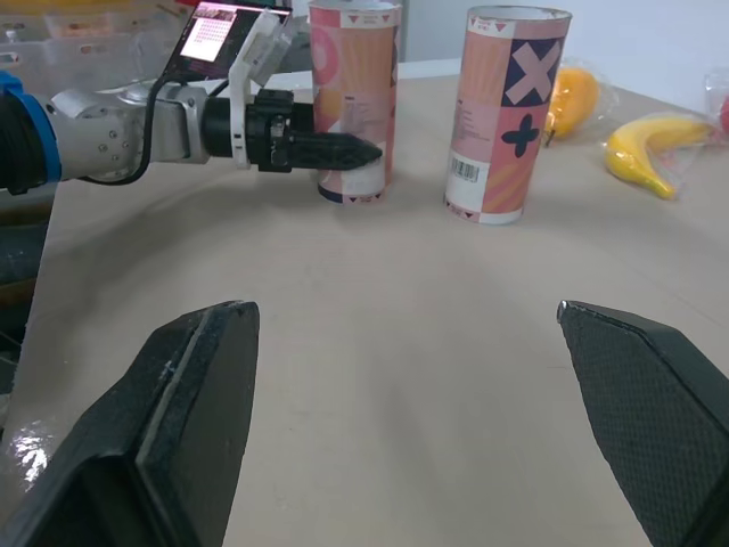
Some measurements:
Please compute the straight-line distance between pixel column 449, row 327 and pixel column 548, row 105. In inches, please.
roughly 6.9 in
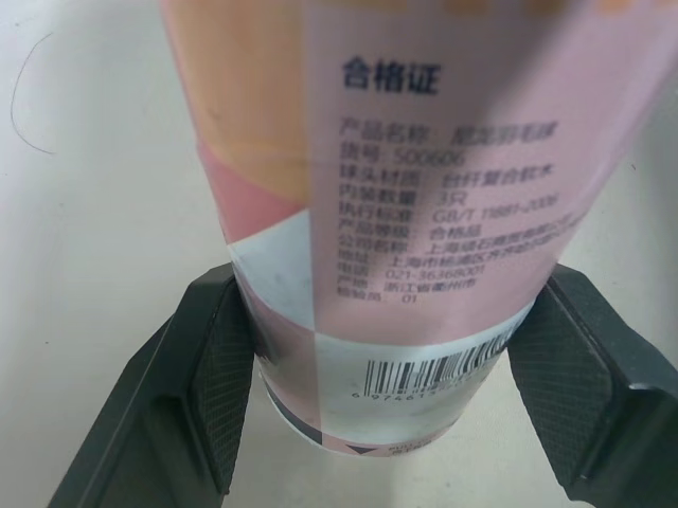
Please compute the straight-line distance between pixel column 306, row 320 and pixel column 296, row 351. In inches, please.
roughly 0.3 in
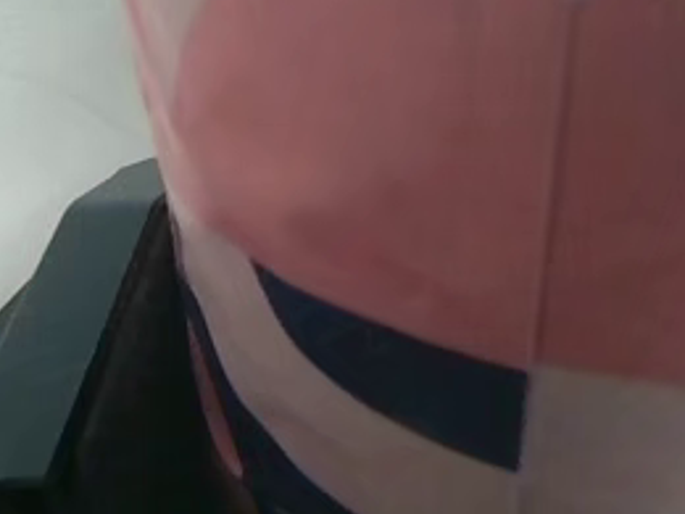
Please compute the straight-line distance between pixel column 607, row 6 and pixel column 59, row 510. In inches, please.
roughly 1.6 in
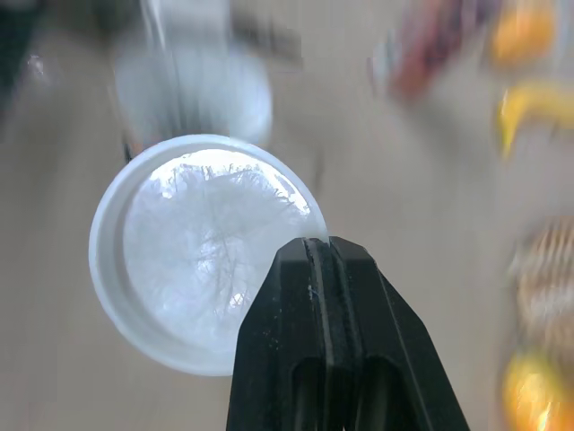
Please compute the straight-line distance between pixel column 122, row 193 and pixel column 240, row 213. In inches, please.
roughly 1.4 in
